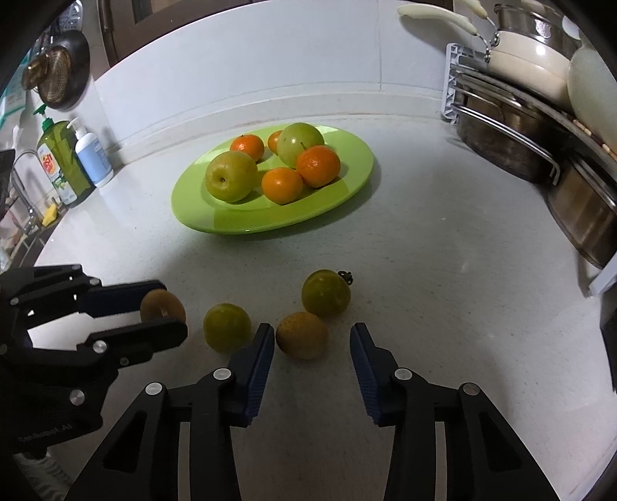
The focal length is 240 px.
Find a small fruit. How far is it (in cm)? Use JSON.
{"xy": [300, 333], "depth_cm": 11.3}
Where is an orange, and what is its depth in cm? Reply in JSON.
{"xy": [281, 183], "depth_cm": 18.5}
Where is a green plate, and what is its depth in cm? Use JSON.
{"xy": [196, 207], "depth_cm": 20.4}
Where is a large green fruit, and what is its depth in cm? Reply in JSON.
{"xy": [296, 138], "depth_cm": 20.8}
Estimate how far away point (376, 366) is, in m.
0.084
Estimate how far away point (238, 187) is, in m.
0.193
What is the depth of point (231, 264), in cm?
17.6
